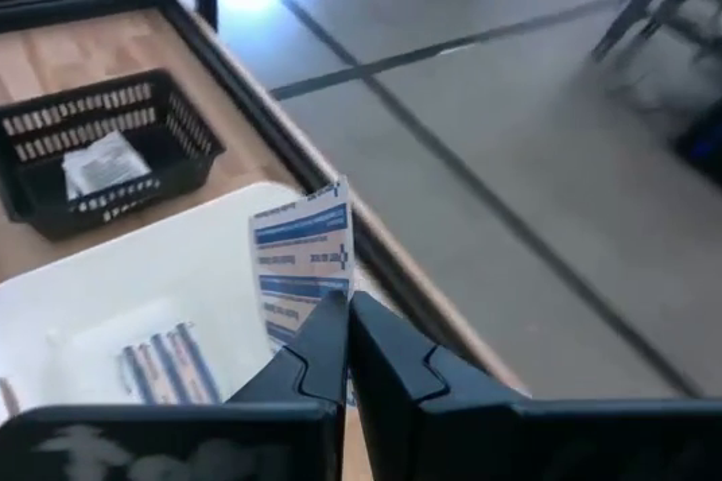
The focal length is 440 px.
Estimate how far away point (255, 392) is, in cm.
6.0
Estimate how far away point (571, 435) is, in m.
0.036
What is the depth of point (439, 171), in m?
1.727
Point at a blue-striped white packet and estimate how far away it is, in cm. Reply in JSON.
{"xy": [303, 251], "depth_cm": 13.6}
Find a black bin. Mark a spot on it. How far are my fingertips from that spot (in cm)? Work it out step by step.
Where the fingertips would meet: at (356, 314), depth ≈ 10.9 cm
Black bin: at (27, 132), depth ≈ 34.7 cm
Forward = object depth − fingertip depth = 34.7 − 10.9 = 23.8 cm
Right of the fingertips ≈ -23.9 cm
Down from the fingertips ≈ -10.3 cm
Straight-line distance = √(forward² + right² + down²) = √(23.8² + (-23.9)² + (-10.3)²) = 35.3 cm
